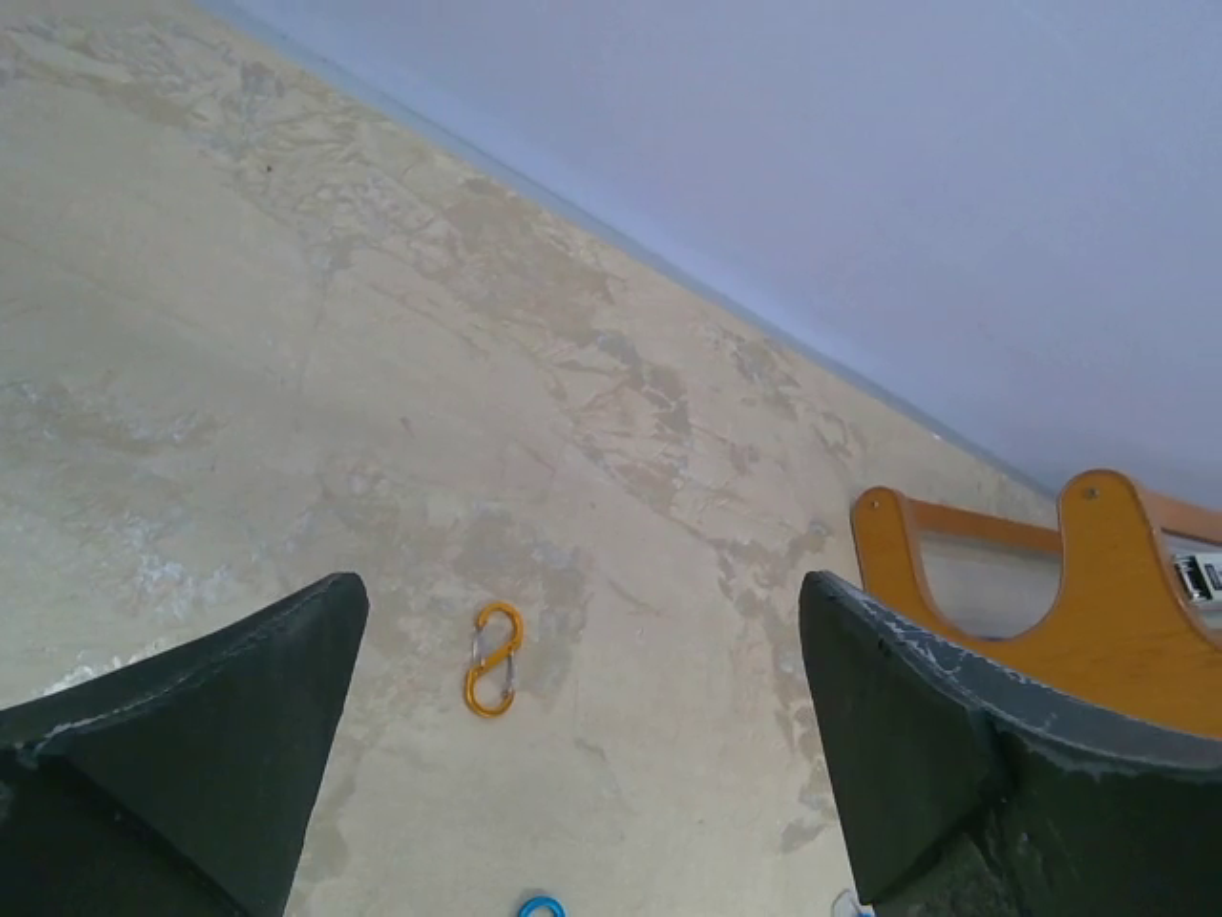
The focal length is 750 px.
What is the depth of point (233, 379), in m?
0.32
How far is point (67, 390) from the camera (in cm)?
28.6
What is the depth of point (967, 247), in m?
0.50
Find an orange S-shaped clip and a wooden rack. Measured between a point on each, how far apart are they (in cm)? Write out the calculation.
Orange S-shaped clip: pixel (482, 663), depth: about 33.3 cm
Wooden rack: pixel (1121, 640), depth: about 35.6 cm
Difference in the image plane: about 30.5 cm
Depth difference = 35.6 - 33.3 = 2.3 cm
Distance = sqrt(difference in the image plane^2 + depth difference^2) = sqrt(30.5^2 + 2.3^2) = 30.6 cm
